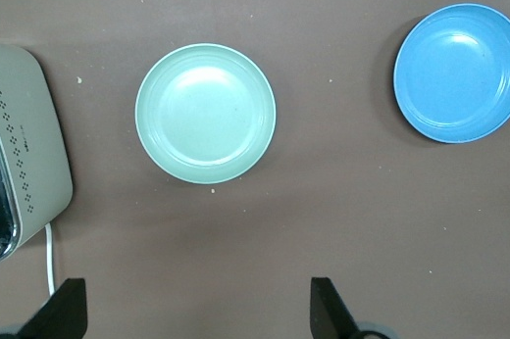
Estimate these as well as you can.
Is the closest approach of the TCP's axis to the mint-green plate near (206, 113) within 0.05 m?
No
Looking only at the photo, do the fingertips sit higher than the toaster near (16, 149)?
No.
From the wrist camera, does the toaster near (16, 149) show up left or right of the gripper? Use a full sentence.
In this image, the toaster near (16, 149) sits on the gripper's left.
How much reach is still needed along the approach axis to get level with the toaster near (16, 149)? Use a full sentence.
The forward distance from the fingertips along the gripper's pointing direction to the toaster near (16, 149) is 252 mm.
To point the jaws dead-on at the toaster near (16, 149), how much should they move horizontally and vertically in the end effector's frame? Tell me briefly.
You'd move 217 mm left and 32 mm up.
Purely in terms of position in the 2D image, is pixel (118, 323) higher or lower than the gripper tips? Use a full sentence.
In the 2D image, pixel (118, 323) appears lower than the gripper tips.
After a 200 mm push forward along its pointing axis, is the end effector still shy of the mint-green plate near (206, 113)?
Yes
